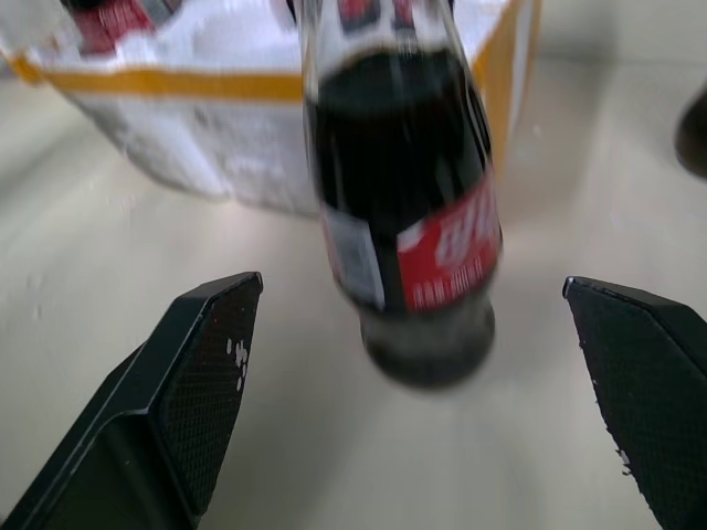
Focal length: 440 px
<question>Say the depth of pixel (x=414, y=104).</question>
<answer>102 mm</answer>
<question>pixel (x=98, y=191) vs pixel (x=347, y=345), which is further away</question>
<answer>pixel (x=98, y=191)</answer>
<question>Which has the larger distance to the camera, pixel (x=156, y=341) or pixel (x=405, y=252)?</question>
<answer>pixel (x=405, y=252)</answer>
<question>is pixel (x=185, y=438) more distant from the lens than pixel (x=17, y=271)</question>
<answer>no</answer>
